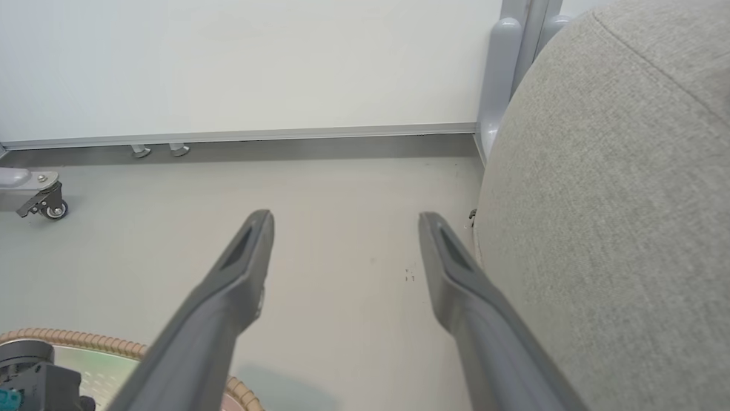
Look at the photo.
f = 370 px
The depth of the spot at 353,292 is 46.6 cm.
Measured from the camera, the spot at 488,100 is 55.5 cm away.
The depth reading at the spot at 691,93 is 15.1 cm.
